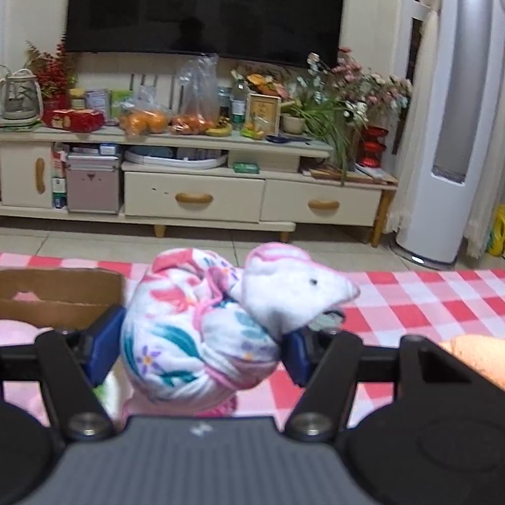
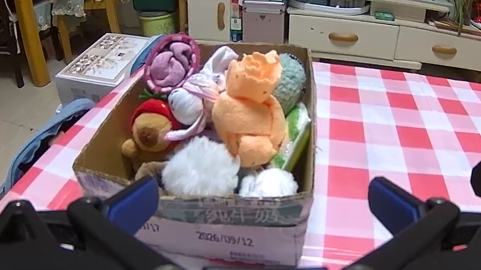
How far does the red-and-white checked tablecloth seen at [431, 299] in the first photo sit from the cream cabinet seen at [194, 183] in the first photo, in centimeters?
Approx. 99 cm.

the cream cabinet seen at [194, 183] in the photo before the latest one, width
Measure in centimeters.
Approx. 16 cm.

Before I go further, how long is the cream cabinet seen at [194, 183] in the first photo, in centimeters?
Approx. 52 cm.

